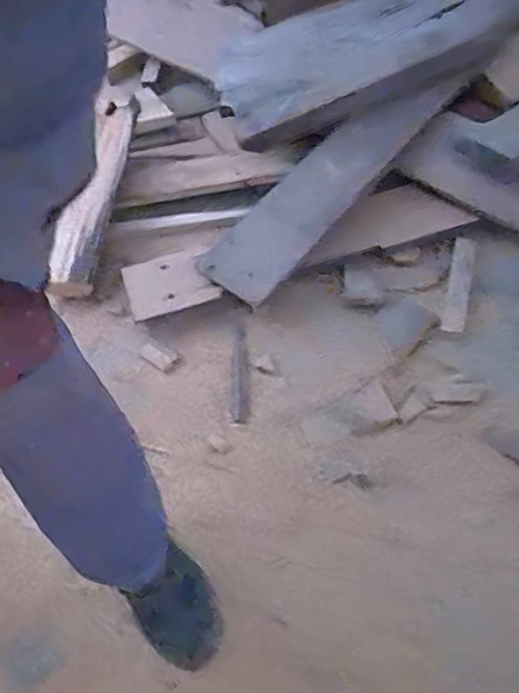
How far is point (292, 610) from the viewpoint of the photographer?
0.907 m

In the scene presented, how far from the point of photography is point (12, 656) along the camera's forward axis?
90.4cm

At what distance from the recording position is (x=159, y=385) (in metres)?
1.126

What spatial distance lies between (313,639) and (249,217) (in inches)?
31.46

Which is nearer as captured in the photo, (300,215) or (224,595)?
(224,595)

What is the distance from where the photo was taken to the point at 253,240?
49.23 inches

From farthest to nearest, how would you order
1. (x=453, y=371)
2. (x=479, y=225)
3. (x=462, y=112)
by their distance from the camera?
1. (x=462, y=112)
2. (x=479, y=225)
3. (x=453, y=371)

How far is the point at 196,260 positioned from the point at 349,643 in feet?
2.428

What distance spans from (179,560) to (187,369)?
1.184ft

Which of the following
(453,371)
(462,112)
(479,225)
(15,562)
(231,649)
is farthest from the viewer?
(462,112)

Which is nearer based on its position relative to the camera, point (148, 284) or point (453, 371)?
point (453, 371)

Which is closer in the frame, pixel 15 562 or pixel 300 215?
pixel 15 562

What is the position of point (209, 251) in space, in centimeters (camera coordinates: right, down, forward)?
(-10.2, -19.5, 125.1)

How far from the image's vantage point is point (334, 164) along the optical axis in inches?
51.61

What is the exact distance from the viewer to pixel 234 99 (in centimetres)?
141.6

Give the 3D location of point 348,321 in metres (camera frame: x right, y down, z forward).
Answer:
(0.168, -0.048, 1.157)

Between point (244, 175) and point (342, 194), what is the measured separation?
0.231m

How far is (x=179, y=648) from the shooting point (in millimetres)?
829

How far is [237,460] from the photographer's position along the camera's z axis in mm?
1025

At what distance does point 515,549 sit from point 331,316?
0.500m

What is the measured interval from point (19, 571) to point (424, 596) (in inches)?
24.20

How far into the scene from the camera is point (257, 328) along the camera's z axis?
3.780ft

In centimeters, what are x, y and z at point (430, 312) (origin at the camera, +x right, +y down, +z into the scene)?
(32.7, -6.5, 118.0)
